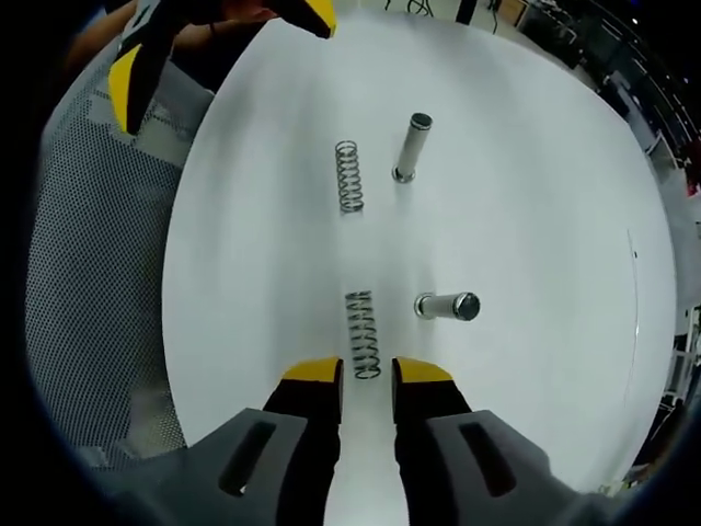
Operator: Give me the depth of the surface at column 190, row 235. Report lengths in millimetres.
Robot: roughly 143 millimetres
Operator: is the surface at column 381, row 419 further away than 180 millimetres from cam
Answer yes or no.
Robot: no
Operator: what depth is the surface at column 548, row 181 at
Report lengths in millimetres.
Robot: roughly 162 millimetres
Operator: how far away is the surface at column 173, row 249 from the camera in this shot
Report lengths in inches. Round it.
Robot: roughly 6 inches
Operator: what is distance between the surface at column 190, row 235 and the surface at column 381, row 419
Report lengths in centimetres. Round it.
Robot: roughly 19 centimetres
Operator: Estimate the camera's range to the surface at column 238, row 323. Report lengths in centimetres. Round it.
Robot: roughly 13 centimetres
